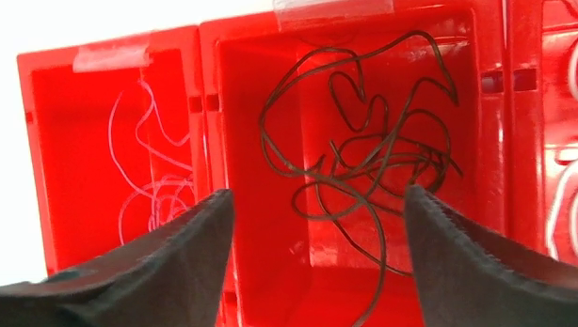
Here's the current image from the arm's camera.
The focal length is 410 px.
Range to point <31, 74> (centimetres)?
22.4
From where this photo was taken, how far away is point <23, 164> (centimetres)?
36.5
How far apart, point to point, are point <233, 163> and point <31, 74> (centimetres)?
13.0
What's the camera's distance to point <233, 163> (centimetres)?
18.1
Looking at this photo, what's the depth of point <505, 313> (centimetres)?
7.2
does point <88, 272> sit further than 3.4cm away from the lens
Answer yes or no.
Yes.
